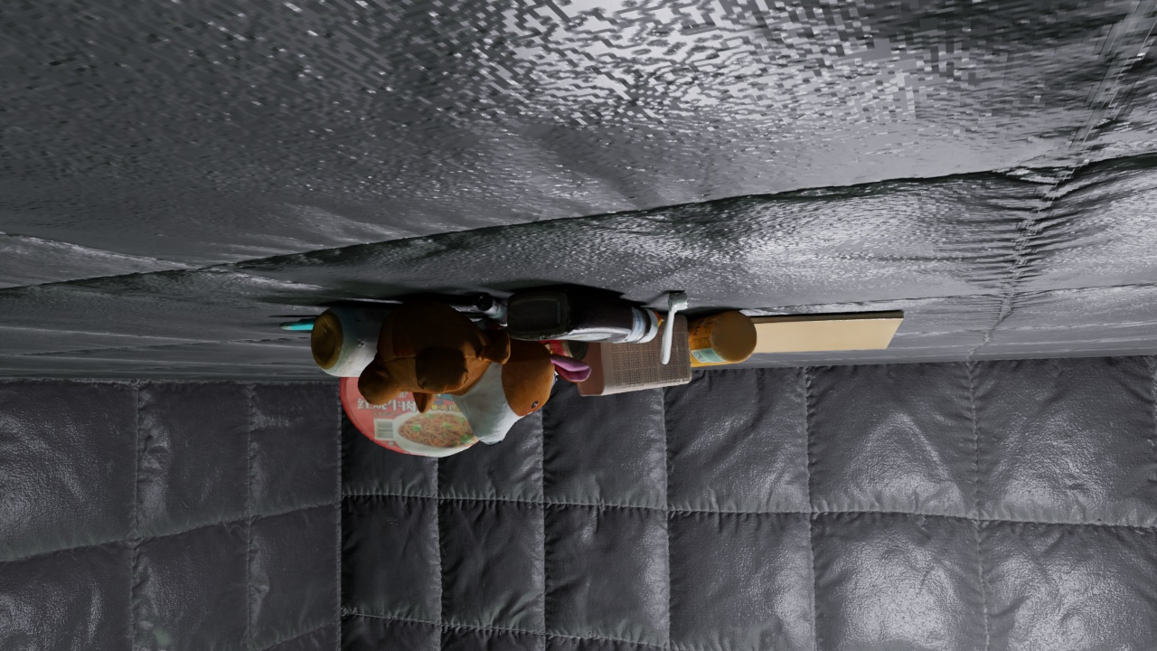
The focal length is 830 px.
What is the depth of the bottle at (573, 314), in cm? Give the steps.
Edge pixels: (506, 312), (659, 318)
Real size ≈ 14.2 cm
Size in pixels = sqrt((659 - 506)^2 + (318 - 312)^2) = 153 px
Distance = focal length * real size / size in pixels = 830 * 14.2 / 153 = 77.0 cm
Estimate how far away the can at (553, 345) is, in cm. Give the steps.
Edge pixels: (471, 318), (588, 348)
Real size ≈ 13.2 cm
Size in pixels = sqrt((588 - 471)^2 + (348 - 318)^2) = 121 px
Distance = focal length * real size / size in pixels = 830 * 13.2 / 121 = 90.5 cm
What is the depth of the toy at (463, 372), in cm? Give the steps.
Edge pixels: (397, 306), (584, 379)
Real size ≈ 18.8 cm
Size in pixels = sqrt((584 - 397)^2 + (379 - 306)^2) = 201 px
Distance = focal length * real size / size in pixels = 830 * 18.8 / 201 = 77.6 cm
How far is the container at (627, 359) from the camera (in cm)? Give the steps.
Edge pixels: (577, 385), (692, 369)
Real size ≈ 13.1 cm
Size in pixels = sqrt((692 - 577)^2 + (385 - 369)^2) = 116 px
Distance = focal length * real size / size in pixels = 830 * 13.1 / 116 = 93.7 cm
